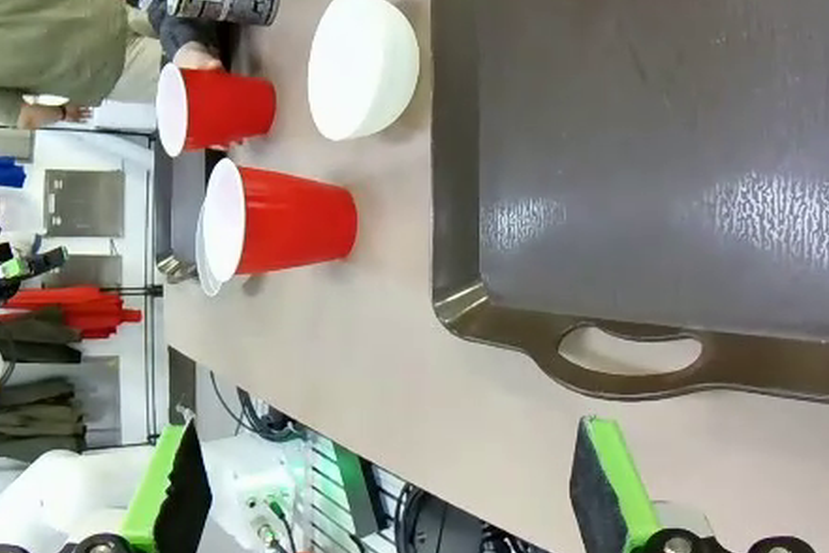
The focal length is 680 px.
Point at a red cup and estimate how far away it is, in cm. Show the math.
Location: (205, 106)
Edges: (216, 70), (216, 145)
Size in pixels = 145 − 70 = 75 px
Physical size ≈ 8.0 cm
Depth = focal length × physical size / size in pixels = 680 × 8.0 / 75 = 72.5 cm
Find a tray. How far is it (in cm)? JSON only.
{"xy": [668, 110], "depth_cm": 30.3}
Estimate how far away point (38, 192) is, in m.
3.753
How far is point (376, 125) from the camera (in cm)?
48.3
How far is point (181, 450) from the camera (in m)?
0.123
